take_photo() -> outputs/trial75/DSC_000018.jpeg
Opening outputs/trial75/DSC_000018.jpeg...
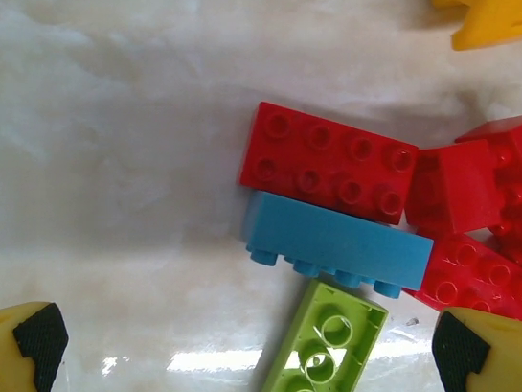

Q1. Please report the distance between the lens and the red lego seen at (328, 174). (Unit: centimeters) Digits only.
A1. 14.1

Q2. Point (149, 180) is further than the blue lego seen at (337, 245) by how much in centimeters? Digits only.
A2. 2.1

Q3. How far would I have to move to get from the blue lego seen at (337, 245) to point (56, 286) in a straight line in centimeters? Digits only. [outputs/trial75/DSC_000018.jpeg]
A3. 11.1

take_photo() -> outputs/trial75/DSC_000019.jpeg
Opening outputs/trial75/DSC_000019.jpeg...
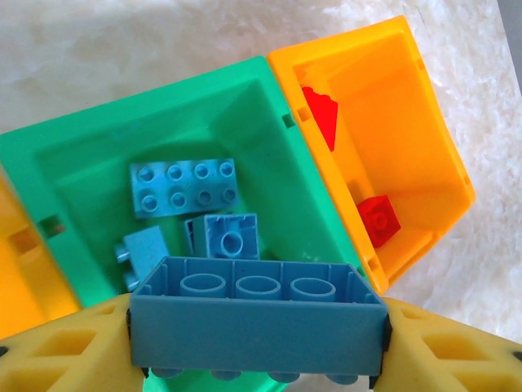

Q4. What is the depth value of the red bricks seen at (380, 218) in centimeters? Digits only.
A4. 26.0

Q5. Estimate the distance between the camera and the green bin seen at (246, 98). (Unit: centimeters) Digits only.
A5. 16.9

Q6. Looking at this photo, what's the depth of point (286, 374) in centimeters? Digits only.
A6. 8.1

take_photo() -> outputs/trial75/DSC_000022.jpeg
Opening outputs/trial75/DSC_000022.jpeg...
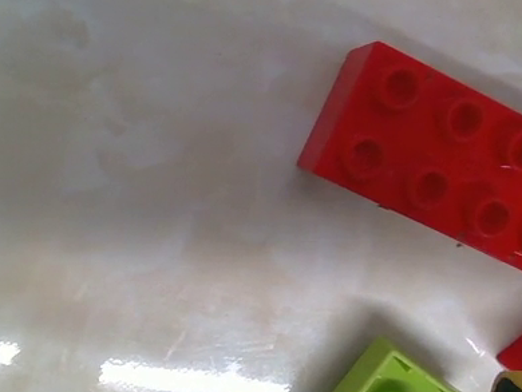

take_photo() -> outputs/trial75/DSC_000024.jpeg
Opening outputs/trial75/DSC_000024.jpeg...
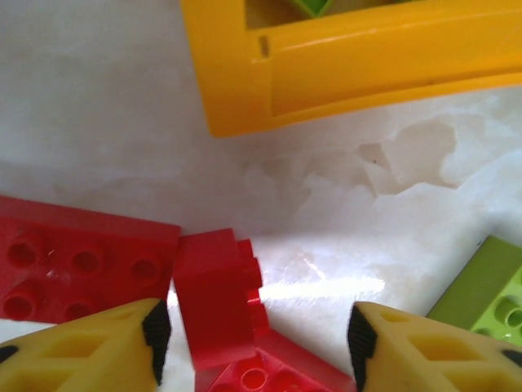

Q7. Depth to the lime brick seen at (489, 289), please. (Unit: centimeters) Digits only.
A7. 12.2

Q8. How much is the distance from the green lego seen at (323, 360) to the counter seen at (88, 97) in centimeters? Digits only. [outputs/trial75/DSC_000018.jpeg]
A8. 14.2

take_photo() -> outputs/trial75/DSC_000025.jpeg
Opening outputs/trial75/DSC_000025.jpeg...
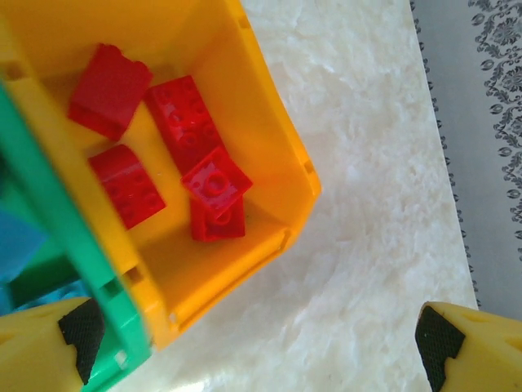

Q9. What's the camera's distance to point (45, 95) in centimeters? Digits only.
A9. 12.1

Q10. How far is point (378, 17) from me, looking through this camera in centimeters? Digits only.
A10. 37.2

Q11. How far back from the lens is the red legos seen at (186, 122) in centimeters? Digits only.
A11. 21.0

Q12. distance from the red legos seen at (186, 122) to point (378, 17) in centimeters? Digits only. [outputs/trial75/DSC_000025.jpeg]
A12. 29.7

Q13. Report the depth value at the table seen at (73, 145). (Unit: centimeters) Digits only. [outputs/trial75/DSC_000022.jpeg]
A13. 12.6

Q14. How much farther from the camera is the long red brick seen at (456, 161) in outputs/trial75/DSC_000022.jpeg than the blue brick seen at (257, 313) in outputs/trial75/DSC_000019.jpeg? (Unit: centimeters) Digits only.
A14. 4.3

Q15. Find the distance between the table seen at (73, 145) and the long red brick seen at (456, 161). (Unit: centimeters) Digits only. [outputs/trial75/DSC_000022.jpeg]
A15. 8.9

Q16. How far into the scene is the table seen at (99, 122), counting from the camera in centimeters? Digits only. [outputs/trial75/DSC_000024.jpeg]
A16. 10.3

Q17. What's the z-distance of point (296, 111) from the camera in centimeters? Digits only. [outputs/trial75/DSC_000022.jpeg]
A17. 13.3

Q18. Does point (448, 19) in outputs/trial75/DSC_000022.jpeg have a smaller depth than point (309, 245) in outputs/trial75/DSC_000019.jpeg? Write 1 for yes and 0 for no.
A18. 1

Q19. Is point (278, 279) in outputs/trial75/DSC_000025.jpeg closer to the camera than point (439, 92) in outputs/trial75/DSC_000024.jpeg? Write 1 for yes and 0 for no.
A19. 0

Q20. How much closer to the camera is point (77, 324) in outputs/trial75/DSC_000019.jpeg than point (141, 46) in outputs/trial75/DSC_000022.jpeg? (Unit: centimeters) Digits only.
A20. 5.2

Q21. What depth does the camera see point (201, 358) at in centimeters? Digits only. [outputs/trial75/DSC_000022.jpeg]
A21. 13.8

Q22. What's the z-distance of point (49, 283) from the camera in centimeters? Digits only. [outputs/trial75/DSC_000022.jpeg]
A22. 12.9

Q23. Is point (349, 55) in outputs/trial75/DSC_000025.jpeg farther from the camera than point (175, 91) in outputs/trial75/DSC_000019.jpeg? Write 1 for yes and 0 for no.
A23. 1

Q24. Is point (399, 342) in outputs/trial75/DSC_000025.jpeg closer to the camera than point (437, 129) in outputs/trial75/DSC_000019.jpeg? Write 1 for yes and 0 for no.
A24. 0

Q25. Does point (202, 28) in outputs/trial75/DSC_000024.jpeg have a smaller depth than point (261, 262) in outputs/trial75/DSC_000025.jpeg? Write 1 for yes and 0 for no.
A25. 1

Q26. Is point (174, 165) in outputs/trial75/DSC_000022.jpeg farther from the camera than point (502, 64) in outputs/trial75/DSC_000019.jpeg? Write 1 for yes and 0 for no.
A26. 0

